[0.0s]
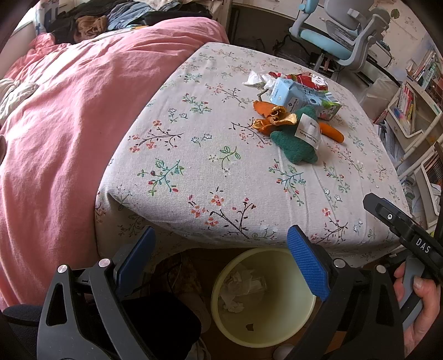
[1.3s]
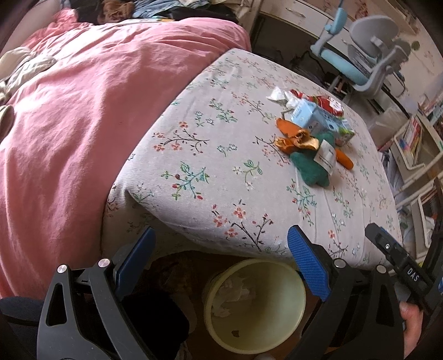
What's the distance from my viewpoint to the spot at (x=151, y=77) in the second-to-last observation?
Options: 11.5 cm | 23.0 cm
23.0 cm

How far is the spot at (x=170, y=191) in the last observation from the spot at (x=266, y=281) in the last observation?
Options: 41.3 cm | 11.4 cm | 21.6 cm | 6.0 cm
41.3 cm

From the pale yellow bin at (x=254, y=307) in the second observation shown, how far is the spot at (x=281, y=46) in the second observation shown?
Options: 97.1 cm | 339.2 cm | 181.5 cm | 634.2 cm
181.5 cm

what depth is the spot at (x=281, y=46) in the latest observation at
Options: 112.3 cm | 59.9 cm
112.3 cm

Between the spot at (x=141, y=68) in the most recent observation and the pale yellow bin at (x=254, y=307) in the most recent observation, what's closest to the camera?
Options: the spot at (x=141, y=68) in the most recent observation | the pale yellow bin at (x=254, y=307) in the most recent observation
the spot at (x=141, y=68) in the most recent observation

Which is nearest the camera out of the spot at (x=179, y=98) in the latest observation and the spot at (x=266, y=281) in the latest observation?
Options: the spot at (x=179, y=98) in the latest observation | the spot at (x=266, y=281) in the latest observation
the spot at (x=179, y=98) in the latest observation

